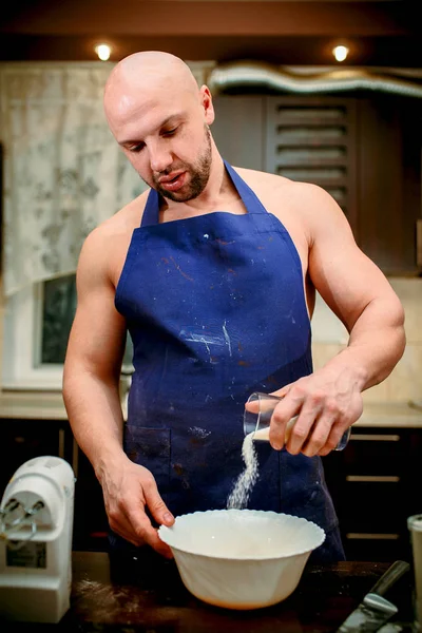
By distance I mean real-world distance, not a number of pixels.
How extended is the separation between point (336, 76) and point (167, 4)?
0.92 metres

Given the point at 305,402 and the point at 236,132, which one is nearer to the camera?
the point at 305,402

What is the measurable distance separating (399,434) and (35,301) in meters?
2.14

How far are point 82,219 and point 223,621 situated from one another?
115 inches

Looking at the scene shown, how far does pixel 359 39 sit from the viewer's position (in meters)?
3.29

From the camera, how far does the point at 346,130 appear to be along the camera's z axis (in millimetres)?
3371

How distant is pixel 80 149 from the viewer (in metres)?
3.61

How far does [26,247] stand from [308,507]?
2.60m

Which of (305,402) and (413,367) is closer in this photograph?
(305,402)

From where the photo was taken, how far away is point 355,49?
3.38 meters

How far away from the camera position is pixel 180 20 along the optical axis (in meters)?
3.29

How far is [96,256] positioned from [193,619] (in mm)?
933

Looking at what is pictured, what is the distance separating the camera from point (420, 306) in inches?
142

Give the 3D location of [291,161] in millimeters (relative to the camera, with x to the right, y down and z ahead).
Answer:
(412, -788, 3373)

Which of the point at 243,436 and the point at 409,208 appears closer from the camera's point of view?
the point at 243,436

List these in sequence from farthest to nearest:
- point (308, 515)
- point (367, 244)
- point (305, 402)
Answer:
point (367, 244), point (308, 515), point (305, 402)

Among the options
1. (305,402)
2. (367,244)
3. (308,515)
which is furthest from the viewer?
(367,244)

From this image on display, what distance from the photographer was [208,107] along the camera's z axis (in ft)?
5.29

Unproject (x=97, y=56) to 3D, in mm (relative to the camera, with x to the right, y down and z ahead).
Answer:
(-605, -1386, 3525)

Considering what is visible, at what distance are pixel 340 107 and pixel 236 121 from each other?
1.74ft

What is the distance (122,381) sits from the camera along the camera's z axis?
3.32m

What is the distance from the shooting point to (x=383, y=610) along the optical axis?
92 cm

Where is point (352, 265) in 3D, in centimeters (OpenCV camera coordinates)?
(32, -12, 151)
